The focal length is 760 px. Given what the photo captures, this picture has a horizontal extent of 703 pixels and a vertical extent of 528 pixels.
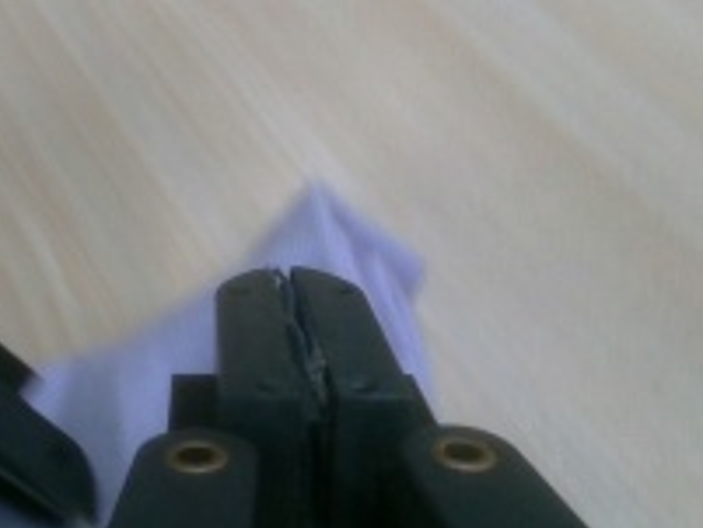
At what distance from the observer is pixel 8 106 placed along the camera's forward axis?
179 millimetres

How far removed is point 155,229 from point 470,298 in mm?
67

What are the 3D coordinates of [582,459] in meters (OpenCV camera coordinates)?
(0.039, 0.034, 0.141)

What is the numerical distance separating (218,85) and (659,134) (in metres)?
0.097

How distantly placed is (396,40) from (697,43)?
6.5 cm

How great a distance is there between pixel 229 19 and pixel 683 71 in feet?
0.343

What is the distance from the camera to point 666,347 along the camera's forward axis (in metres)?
0.151

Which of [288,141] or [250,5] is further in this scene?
[250,5]

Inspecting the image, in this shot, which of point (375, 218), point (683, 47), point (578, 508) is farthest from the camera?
point (683, 47)

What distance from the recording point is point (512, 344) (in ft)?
0.495

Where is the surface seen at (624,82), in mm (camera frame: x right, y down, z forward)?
(58, -40, 180)

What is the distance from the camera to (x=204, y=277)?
0.516ft

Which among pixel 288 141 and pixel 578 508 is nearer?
pixel 578 508

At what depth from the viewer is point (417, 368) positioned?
0.485ft

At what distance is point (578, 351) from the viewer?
0.150 metres

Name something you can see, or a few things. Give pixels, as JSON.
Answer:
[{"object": "cloth", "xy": [348, 253]}]

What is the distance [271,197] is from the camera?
0.166 meters

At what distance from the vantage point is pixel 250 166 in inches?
6.71
